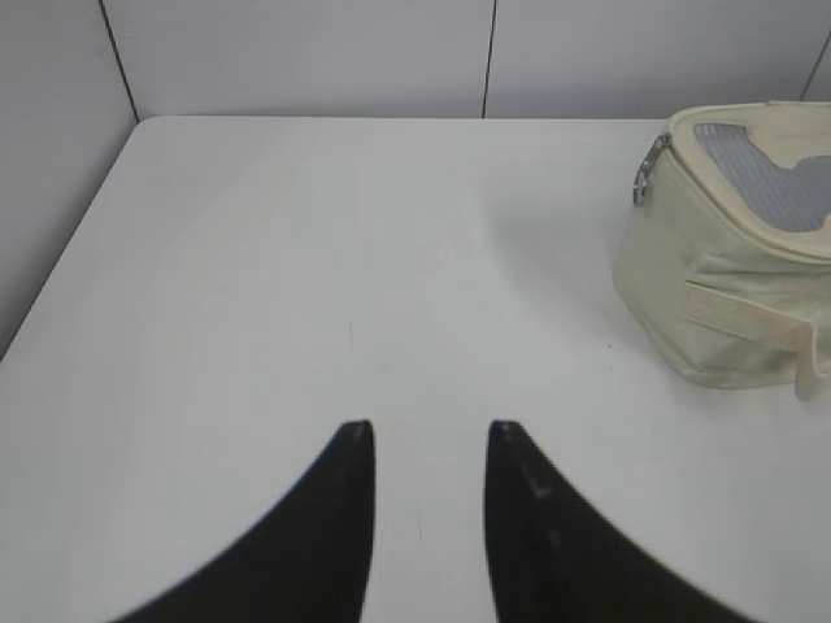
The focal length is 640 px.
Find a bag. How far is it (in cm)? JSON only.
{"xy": [706, 280], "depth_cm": 40.6}
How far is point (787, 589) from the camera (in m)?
0.353
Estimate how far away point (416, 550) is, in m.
0.365
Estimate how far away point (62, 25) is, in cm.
56.9
